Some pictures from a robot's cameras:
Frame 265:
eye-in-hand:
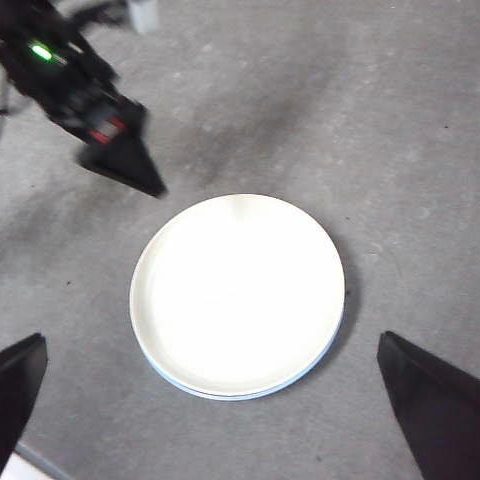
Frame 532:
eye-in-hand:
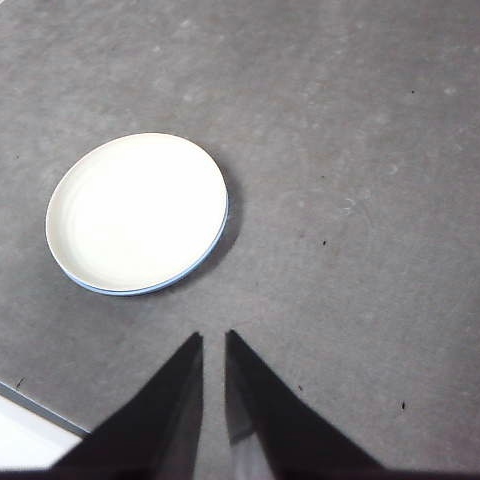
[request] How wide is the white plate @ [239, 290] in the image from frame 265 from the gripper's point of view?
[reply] 20.5 cm
